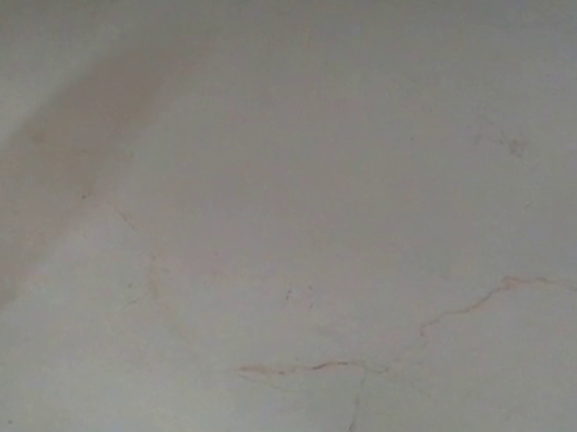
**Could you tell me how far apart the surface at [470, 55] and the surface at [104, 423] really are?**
163 millimeters

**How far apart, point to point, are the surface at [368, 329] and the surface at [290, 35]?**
102 millimeters

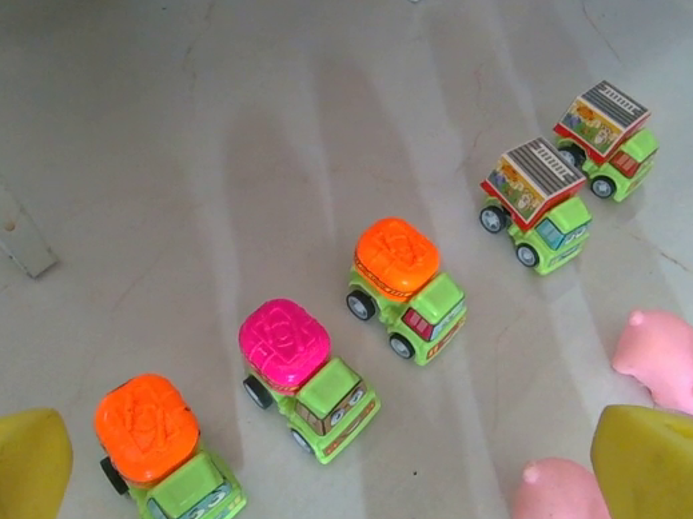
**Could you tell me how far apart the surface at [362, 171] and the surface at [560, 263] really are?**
100 millimeters

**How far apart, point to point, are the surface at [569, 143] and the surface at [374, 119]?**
100 millimeters

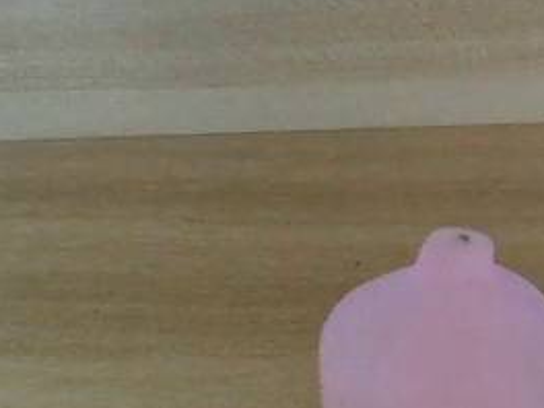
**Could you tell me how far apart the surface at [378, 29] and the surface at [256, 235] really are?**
45 millimeters

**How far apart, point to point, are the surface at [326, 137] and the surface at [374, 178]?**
11 millimeters

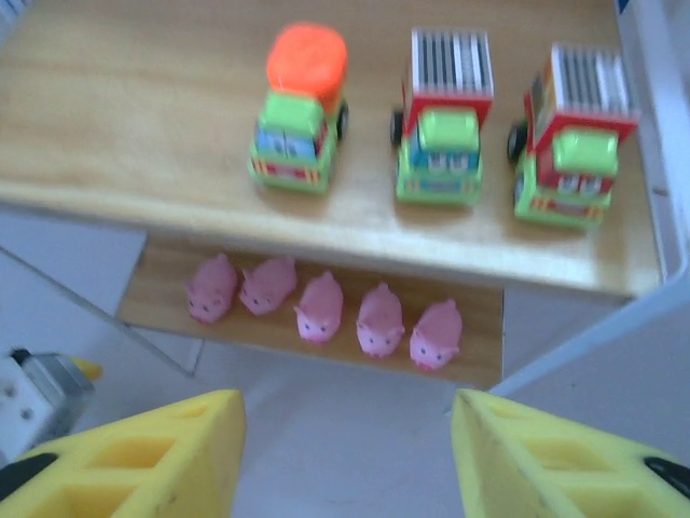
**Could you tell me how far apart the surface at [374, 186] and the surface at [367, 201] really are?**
7 millimeters

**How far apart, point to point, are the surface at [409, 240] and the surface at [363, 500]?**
349 millimeters

